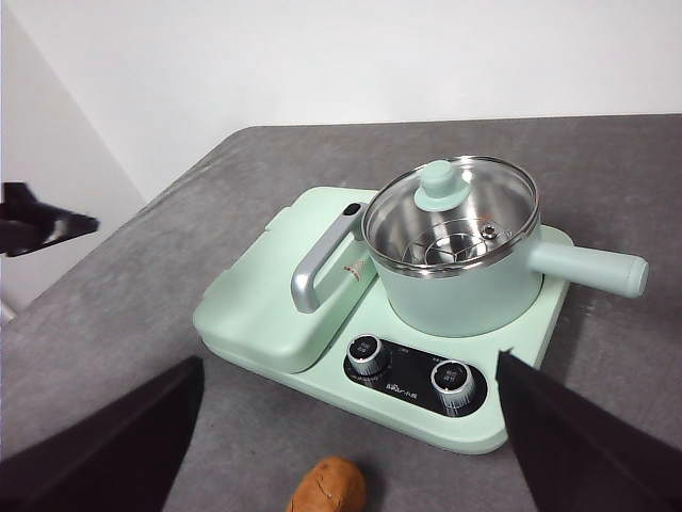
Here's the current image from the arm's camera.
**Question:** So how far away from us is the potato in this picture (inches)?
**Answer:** approximately 15 inches

